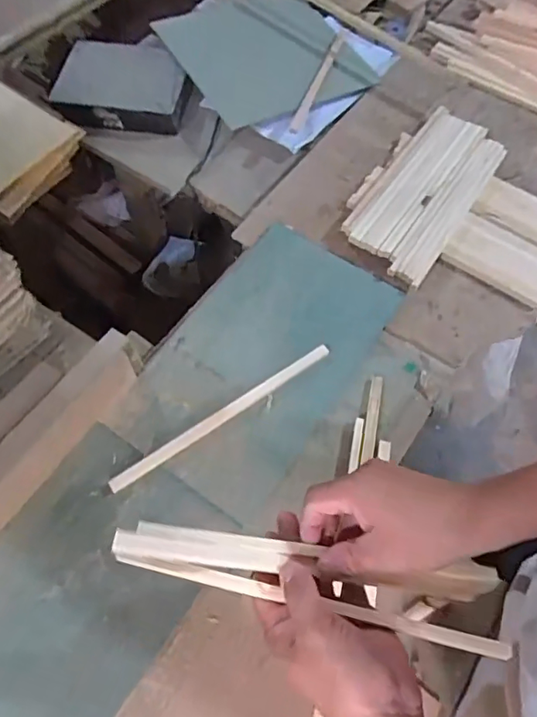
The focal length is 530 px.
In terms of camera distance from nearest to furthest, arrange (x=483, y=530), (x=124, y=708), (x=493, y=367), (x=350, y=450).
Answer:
(x=483, y=530), (x=124, y=708), (x=350, y=450), (x=493, y=367)

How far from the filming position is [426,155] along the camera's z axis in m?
0.78

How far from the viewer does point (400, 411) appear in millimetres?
646

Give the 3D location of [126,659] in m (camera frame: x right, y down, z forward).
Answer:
(-0.136, 0.288, 0.512)

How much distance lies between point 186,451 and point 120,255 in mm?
845

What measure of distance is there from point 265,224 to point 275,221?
1.5 cm

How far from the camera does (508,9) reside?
0.89m

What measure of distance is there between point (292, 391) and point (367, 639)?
0.32m

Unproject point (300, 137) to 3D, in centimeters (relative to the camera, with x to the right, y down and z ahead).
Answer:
(5.2, -35.5, 85.7)

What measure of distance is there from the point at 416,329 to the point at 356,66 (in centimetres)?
55.0

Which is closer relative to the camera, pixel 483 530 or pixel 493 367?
pixel 483 530

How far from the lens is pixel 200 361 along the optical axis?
26.04 inches

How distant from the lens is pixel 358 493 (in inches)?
15.57

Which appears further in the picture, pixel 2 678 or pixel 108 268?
pixel 108 268

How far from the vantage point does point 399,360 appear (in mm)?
676

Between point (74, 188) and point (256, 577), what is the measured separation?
3.845 feet

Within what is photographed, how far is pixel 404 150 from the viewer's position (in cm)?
81.1

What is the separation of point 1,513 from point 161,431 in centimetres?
18.7

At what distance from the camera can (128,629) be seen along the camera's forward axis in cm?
52.0

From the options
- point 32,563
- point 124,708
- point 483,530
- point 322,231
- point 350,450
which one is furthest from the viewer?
point 322,231

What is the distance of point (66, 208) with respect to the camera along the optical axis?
134.5 centimetres

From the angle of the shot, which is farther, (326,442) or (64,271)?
(64,271)

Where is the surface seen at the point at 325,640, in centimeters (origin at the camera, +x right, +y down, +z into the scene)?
(3.7, 18.2, 34.4)
